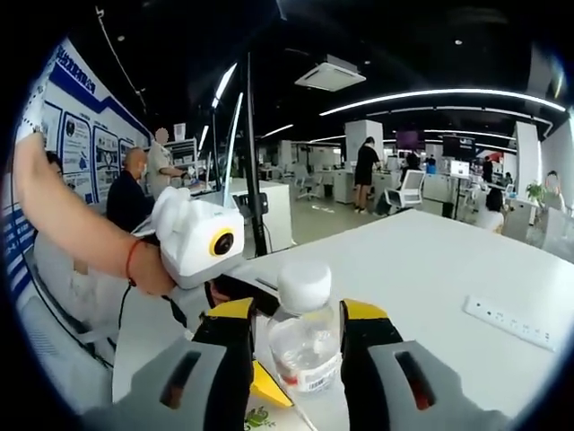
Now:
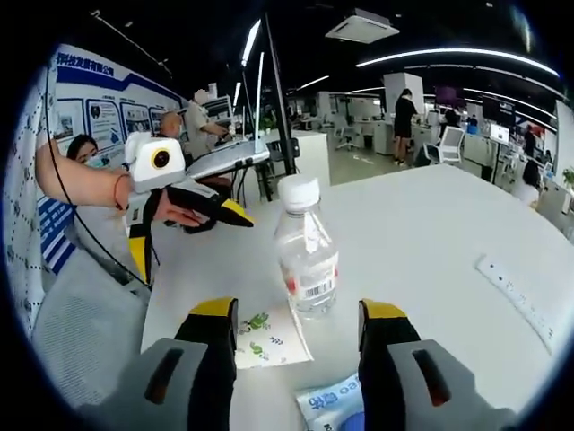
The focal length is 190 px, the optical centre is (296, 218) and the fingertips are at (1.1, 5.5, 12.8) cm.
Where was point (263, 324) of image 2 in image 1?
[265, 422]
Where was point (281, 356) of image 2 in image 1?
out of view
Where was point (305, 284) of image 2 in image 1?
[309, 380]
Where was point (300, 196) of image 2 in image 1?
[308, 297]
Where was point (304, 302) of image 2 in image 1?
[306, 391]
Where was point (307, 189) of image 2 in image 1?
[317, 288]
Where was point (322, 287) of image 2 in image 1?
[326, 378]
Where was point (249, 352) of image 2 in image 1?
out of view
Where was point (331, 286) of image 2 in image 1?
[334, 374]
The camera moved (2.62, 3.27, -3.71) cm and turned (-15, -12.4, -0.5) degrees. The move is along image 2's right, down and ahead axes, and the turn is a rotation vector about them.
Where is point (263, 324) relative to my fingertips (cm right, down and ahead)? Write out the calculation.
In image 1: (265, 422)
Lens distortion: too large to triangulate
Estimated depth ≈ 15.9 cm
Right of the camera ≈ -3.1 cm
Down from the camera ≈ 10.2 cm
Offset = (right, down, depth) − fingertips = (-3.1, 10.2, 15.9) − (1.1, 5.5, 12.8) = (-4.2, 4.7, 3.1) cm
Would closing now pinch that exact spot? no
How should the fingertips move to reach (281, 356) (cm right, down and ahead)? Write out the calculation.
In image 1: out of view, so can't triangulate
Estimated depth ≈ 13.5 cm
Right of the camera ≈ -1.3 cm
Down from the camera ≈ 12.3 cm
Offset = (right, down, depth) − fingertips = (-1.3, 12.3, 13.5) − (1.1, 5.5, 12.8) = (-2.4, 6.8, 0.7) cm
Would closing now pinch that exact spot? no
